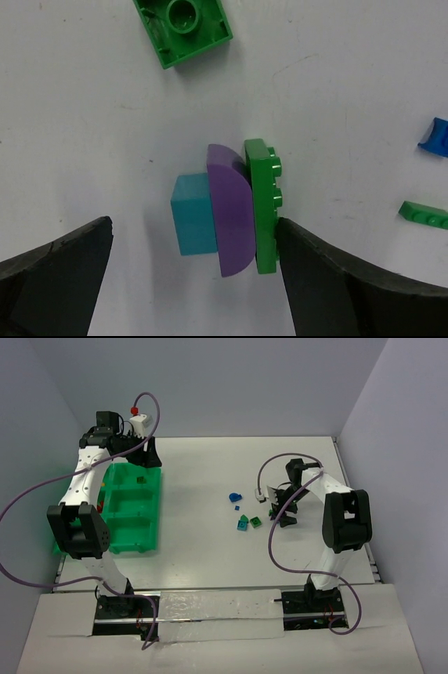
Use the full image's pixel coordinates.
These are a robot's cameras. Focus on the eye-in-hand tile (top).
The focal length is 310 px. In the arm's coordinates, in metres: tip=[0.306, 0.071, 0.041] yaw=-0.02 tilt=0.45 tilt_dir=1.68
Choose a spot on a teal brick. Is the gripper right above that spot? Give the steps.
Teal brick: pixel (196, 214)
Where the gripper would land: (192, 224)
Error right in the image ~ 0.002 m
Error up in the image ~ 0.006 m
Image right, in the arm's axes = (cos(yaw), sin(yaw)) = (cos(-0.02), sin(-0.02)) = (1.000, -0.020)
Image up, in the arm's axes = (-sin(yaw), cos(yaw)) = (0.020, 1.000)
Move = error right * image right + error up * image up = 0.002 * (1.000, -0.020) + 0.006 * (0.020, 1.000) = (0.002, 0.006) m
New position = tip + move = (0.306, 0.071) + (0.002, 0.006) = (0.308, 0.077) m
Length of the move = sqrt(0.002**2 + 0.006**2) = 0.006 m
Lined up (within 0.02 m)? 0.006 < 0.02, so yes
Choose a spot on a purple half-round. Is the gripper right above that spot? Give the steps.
Purple half-round: pixel (230, 210)
Where the gripper would land: (192, 224)
Error right in the image ~ 0.018 m
Error up in the image ~ 0.008 m
Image right, in the arm's axes = (cos(yaw), sin(yaw)) = (cos(-0.02), sin(-0.02)) = (1.000, -0.020)
Image up, in the arm's axes = (-sin(yaw), cos(yaw)) = (0.020, 1.000)
Move = error right * image right + error up * image up = 0.018 * (1.000, -0.020) + 0.008 * (0.020, 1.000) = (0.018, 0.008) m
New position = tip + move = (0.306, 0.071) + (0.018, 0.008) = (0.324, 0.079) m
Length of the move = sqrt(0.018**2 + 0.008**2) = 0.01970 m
Lined up (within 0.02 m)? 0.01970 < 0.02, so yes
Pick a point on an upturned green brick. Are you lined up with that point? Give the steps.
Upturned green brick: pixel (182, 26)
Where the gripper would land: (192, 224)
Error right in the image ~ -0.005 m
Error up in the image ~ 0.087 m
Image right, in the arm's axes = (cos(yaw), sin(yaw)) = (cos(-0.02), sin(-0.02)) = (1.000, -0.020)
Image up, in the arm's axes = (-sin(yaw), cos(yaw)) = (0.020, 1.000)
Move = error right * image right + error up * image up = -0.005 * (1.000, -0.020) + 0.087 * (0.020, 1.000) = (-0.003, 0.087) m
New position = tip + move = (0.306, 0.071) + (-0.003, 0.087) = (0.303, 0.158) m
Length of the move = sqrt((-0.003)**2 + 0.087**2) = 0.087 m
Lined up (within 0.02 m)? 0.087 >= 0.02, so no
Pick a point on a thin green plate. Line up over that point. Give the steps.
Thin green plate: pixel (424, 215)
Where the gripper would land: (192, 224)
Error right in the image ~ 0.123 m
Error up in the image ~ -0.004 m
Image right, in the arm's axes = (cos(yaw), sin(yaw)) = (cos(-0.02), sin(-0.02)) = (1.000, -0.020)
Image up, in the arm's axes = (-sin(yaw), cos(yaw)) = (0.020, 1.000)
Move = error right * image right + error up * image up = 0.123 * (1.000, -0.020) + (-0.004) * (0.020, 1.000) = (0.123, -0.006) m
New position = tip + move = (0.306, 0.071) + (0.123, -0.006) = (0.429, 0.065) m
Length of the move = sqrt(0.123**2 + (-0.006)**2) = 0.123 m
Lined up already (within 0.02 m)? 0.123 >= 0.02, so no
